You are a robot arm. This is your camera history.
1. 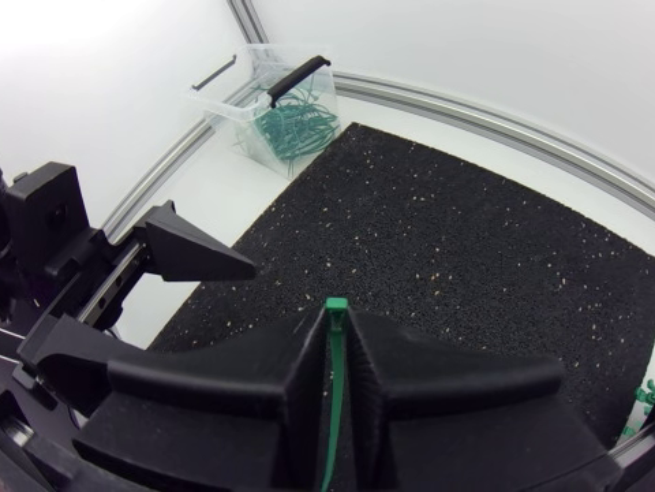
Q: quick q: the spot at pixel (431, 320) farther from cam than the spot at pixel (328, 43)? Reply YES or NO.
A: NO
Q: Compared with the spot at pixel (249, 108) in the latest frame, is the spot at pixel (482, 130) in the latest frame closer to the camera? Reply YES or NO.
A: NO
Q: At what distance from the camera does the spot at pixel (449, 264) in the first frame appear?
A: about 35.7cm
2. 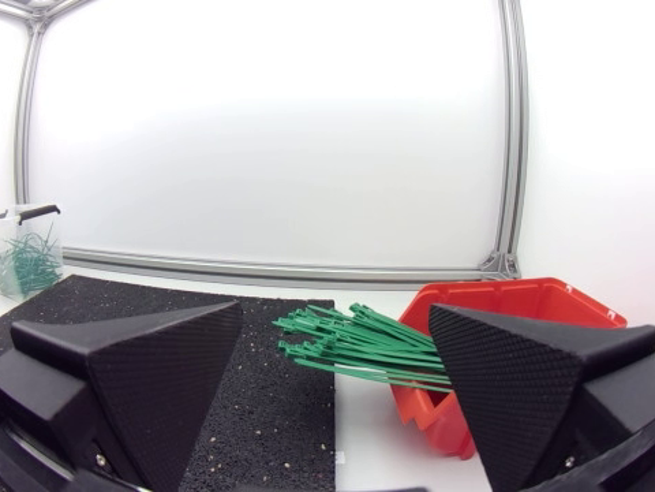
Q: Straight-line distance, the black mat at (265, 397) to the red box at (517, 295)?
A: about 30.5cm
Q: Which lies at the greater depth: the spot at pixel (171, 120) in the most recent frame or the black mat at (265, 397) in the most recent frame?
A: the spot at pixel (171, 120) in the most recent frame
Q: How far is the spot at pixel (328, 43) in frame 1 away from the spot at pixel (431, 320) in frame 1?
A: about 58.9cm
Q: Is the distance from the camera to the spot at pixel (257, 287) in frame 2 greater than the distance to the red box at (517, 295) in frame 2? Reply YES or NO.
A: YES
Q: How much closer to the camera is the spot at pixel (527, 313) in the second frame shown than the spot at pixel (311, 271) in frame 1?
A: 9.2cm
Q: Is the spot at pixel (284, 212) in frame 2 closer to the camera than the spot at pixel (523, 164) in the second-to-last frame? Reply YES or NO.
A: NO
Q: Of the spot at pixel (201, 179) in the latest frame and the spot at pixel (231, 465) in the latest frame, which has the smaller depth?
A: the spot at pixel (231, 465) in the latest frame
